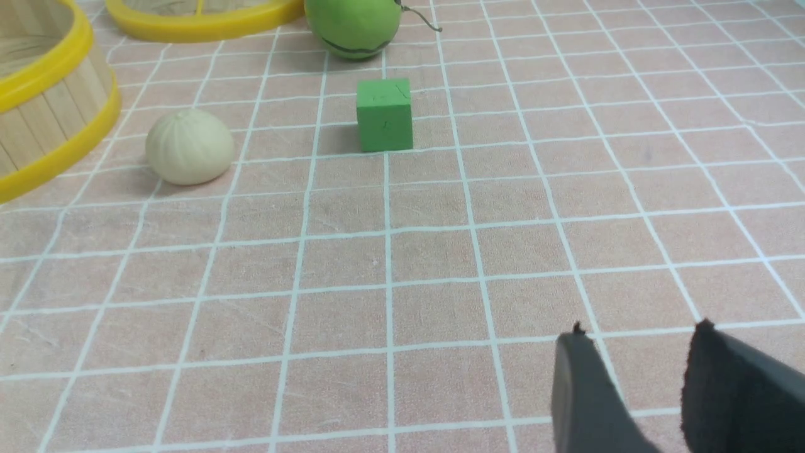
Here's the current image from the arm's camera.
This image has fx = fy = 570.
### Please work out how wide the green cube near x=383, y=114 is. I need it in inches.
Roughly 1.4 in.

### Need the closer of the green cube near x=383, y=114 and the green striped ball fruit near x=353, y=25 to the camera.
The green cube.

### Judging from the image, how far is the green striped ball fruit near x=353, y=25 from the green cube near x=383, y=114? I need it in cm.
The distance is about 11.5 cm.

